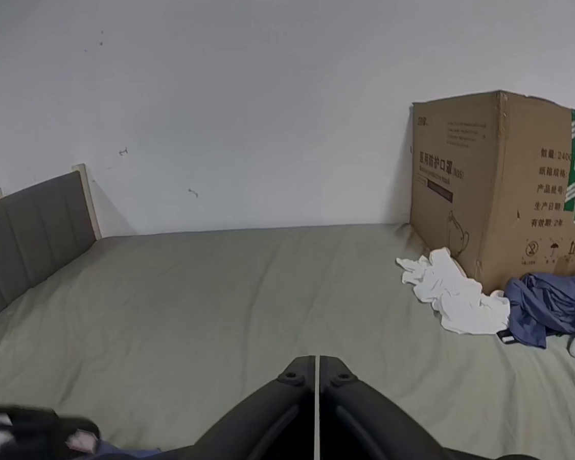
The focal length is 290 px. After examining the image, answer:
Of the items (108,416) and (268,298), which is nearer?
(108,416)

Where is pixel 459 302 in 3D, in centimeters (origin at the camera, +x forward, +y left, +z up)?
(54.4, -37.2, -15.8)

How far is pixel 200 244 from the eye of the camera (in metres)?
1.104

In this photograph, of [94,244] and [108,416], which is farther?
[94,244]

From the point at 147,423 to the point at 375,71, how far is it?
1251 millimetres

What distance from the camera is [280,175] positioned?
1.172 m

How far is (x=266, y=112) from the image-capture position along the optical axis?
1089 mm

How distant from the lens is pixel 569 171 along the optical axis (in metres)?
0.454

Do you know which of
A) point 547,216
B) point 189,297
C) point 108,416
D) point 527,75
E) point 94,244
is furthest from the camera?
point 94,244

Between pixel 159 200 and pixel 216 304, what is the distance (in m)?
0.764

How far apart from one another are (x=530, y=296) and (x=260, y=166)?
3.359 ft

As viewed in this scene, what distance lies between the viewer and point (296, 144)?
112.5 centimetres

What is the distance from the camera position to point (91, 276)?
896 mm

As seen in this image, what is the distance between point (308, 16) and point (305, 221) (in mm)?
847

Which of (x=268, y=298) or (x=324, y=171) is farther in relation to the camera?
(x=324, y=171)

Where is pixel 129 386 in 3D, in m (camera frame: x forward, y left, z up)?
(0.445, 0.304, -0.287)

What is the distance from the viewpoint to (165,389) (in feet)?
1.454

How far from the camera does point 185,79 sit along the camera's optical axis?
1067 mm

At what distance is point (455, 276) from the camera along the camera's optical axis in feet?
2.058

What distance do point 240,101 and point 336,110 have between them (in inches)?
14.98

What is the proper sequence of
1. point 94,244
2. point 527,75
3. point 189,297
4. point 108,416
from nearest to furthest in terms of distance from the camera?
point 108,416 < point 189,297 < point 527,75 < point 94,244

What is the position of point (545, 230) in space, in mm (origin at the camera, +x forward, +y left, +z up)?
(512, -616, 5)

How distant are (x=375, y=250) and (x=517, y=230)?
46.9 centimetres
